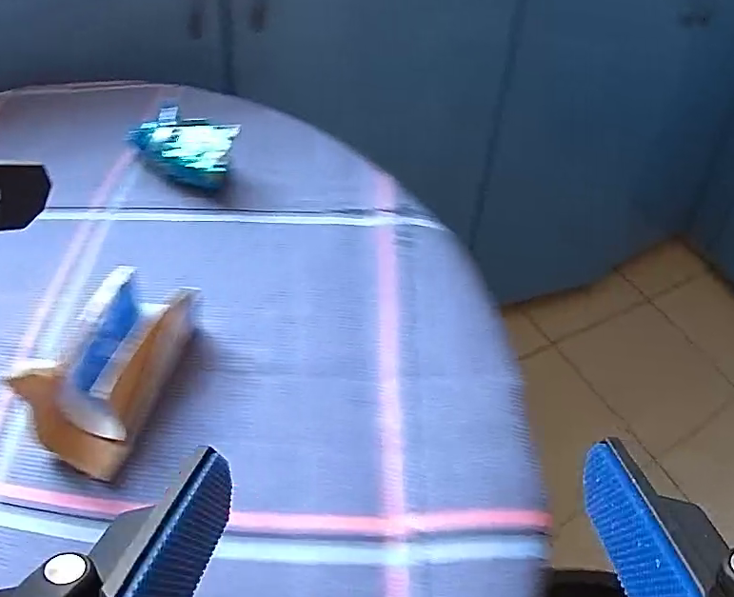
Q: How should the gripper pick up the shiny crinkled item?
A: Pinch it gently from the sides.
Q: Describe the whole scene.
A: A table with a rounded edge is covered by a bluish-grey cloth with pink and white stripes, and a few small items lie on it. Blue cabinets and a beige tiled floor are behind and beside it. Two blue gripper pads show at the bottom of the slightly blurry photo.
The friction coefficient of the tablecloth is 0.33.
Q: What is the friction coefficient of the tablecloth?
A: 0.33
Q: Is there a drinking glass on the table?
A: No, there is no drinking glass in view on the table.
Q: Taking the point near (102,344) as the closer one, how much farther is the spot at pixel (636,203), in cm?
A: Around 86.9 cm, I think.
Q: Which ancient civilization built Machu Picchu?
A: Machu Picchu was built by the Inca in the 15th century.
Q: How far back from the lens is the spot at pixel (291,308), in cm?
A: 25.6 cm or so.
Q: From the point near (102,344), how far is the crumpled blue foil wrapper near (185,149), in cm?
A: Close to 14.2 cm.
